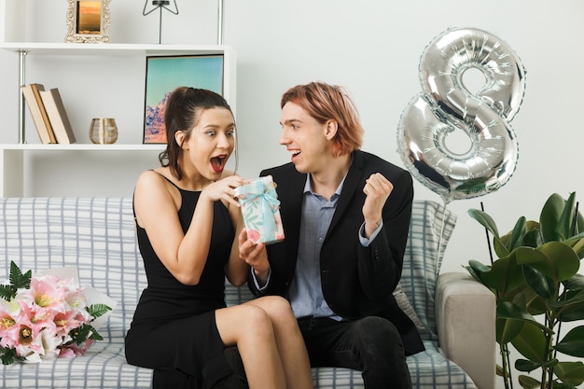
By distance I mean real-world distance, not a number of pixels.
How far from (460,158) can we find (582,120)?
0.93 m

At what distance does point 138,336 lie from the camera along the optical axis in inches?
85.4

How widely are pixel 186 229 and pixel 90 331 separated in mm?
385

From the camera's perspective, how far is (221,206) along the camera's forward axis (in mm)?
2309

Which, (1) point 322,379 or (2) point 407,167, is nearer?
(1) point 322,379

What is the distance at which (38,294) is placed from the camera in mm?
2174

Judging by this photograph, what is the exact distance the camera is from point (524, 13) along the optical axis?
3.16 meters

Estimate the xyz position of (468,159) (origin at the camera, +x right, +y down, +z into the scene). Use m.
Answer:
(0.54, -0.10, 2.49)

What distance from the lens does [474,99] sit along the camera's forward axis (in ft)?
8.18

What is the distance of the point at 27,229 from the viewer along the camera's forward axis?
2555mm

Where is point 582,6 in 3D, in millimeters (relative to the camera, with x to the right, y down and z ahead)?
(1117, -721, 3158)

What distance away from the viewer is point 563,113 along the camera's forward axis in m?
3.17

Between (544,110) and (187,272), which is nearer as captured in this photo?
(187,272)

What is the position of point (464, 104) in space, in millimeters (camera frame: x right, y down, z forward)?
(522, -271, 2490)

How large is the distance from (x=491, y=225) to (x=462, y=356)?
0.50m

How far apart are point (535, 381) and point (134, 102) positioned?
1.83 m

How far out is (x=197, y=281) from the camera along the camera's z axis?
2.17 m

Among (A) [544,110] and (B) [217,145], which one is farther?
(A) [544,110]

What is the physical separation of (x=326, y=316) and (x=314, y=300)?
58 mm

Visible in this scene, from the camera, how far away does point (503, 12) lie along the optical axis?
3164 millimetres

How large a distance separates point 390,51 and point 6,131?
156 centimetres

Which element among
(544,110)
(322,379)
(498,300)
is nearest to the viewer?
(322,379)

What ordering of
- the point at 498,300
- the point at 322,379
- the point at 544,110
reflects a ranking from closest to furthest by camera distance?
the point at 322,379 < the point at 498,300 < the point at 544,110
